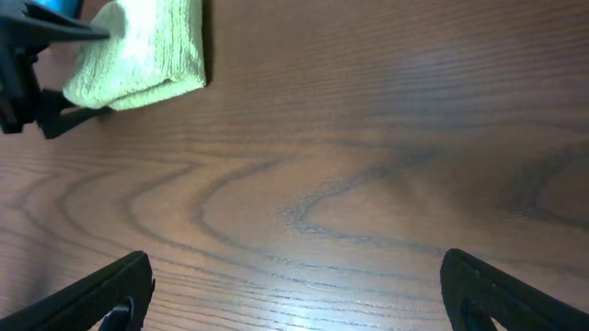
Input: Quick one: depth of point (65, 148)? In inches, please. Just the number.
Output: 14
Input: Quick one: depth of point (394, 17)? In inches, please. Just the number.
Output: 9
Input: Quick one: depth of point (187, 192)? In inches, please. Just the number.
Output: 11
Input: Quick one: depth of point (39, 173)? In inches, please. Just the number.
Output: 15
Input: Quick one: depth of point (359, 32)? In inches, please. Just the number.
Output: 9
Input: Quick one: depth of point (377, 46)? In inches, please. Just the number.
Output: 9
